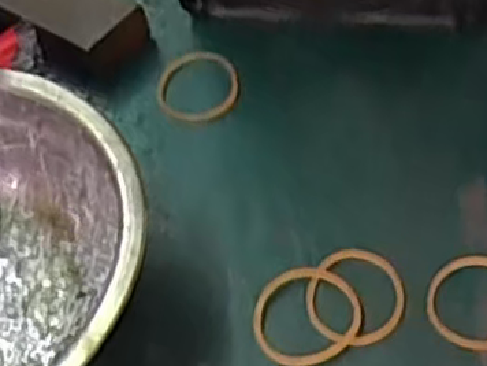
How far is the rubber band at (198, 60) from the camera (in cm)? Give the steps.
Edges: (157, 88), (241, 88)
Physical span: about 3.1 cm
Apparent span = 241 - 157 = 84 px
Focal length: about 880 px
Distance from the camera = focal length * physical span / apparent span = 880 * 3.1 / 84 = 32.5 cm
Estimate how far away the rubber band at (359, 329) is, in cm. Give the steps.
Edges: (306, 298), (406, 298)
Physical span: about 3.0 cm
Apparent span = 406 - 306 = 100 px
Distance from the camera = focal length * physical span / apparent span = 880 * 3.0 / 100 = 26.4 cm
